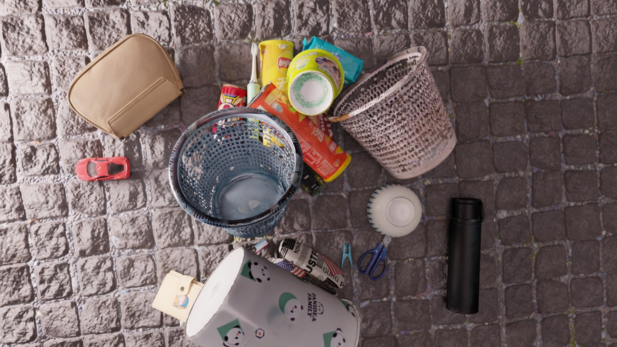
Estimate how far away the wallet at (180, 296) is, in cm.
89.9
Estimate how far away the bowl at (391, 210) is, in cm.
93.4
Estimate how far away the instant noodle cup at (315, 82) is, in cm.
80.7
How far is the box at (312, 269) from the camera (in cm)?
93.9
